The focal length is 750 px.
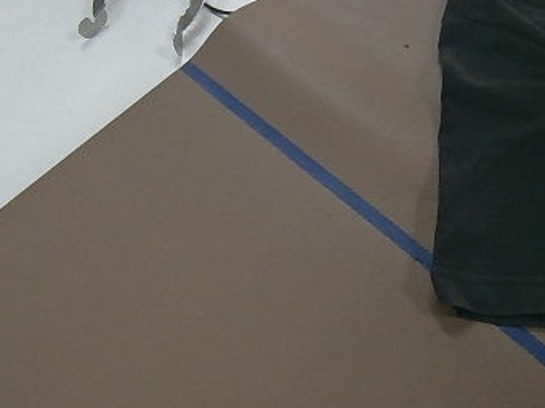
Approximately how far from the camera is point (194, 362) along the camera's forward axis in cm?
44.9

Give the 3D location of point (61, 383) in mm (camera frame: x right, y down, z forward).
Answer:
(-129, 110, 453)

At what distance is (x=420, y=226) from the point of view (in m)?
0.475

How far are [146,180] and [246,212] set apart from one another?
0.252 ft

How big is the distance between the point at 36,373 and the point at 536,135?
0.354 m

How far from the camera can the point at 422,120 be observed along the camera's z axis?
515mm

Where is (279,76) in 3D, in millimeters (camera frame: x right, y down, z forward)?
(5, -94, 550)

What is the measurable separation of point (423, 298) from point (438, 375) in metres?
0.048

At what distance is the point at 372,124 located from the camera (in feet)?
1.703

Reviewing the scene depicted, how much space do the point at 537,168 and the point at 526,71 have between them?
0.256ft

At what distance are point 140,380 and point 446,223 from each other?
0.698 ft

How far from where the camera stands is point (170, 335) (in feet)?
1.507

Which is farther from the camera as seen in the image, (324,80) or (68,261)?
(324,80)

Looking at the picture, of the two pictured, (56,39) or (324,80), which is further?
(56,39)

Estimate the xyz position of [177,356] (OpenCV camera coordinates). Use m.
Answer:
(-0.058, 0.093, 0.452)

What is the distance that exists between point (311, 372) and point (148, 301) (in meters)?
0.115

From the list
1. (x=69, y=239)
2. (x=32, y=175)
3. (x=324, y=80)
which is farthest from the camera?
(x=32, y=175)

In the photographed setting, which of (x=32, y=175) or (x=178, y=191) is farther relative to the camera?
(x=32, y=175)

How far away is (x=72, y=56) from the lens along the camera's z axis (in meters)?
0.730

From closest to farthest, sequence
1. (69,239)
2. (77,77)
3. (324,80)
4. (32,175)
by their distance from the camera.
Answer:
(69,239), (324,80), (32,175), (77,77)

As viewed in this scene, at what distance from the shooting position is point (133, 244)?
1.625 feet

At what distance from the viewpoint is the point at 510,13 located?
1.777 feet

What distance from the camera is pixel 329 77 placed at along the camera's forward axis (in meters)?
0.544
